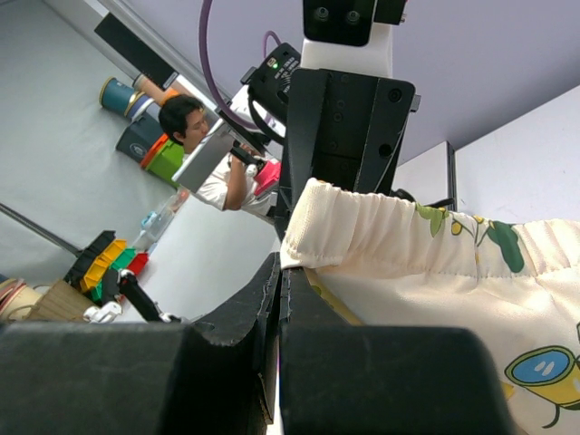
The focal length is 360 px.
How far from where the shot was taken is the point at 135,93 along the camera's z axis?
8.864ft

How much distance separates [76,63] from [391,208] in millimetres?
3120

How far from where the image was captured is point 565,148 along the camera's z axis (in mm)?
507

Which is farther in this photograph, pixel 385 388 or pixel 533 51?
pixel 533 51

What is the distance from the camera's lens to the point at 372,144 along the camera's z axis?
0.637 feet

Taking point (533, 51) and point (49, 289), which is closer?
point (533, 51)

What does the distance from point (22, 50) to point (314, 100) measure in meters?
3.06

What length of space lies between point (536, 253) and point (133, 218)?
8.871ft

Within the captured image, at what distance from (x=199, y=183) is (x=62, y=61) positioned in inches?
87.47

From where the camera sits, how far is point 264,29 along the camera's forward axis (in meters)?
0.67

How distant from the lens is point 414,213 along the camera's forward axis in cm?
14.3

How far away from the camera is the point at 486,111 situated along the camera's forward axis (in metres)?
0.68

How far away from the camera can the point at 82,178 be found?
7.942ft

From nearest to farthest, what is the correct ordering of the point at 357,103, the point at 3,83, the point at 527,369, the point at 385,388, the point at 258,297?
the point at 385,388
the point at 258,297
the point at 527,369
the point at 357,103
the point at 3,83

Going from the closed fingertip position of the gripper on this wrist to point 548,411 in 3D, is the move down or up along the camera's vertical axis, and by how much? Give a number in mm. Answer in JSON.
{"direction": "down", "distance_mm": 58}

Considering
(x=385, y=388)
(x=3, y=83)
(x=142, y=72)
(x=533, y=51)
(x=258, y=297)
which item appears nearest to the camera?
(x=385, y=388)

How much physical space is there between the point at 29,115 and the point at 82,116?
1.015 ft

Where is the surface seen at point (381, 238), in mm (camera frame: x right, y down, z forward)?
(33, 9, 137)

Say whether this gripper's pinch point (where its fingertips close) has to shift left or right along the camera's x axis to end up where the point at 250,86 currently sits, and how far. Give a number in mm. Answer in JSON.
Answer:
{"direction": "left", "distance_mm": 33}

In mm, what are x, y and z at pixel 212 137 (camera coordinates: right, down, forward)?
(-240, -222, 1002)

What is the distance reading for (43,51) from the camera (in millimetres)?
2448

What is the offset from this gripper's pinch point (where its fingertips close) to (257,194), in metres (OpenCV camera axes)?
(-0.170, -0.113, 1.430)

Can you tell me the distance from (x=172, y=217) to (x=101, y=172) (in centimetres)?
64.4

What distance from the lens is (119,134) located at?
2.61m

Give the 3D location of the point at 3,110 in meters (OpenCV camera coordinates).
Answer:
(-1.898, -0.681, 2.262)

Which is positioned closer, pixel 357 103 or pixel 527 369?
pixel 527 369

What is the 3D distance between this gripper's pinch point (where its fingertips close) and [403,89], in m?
0.12
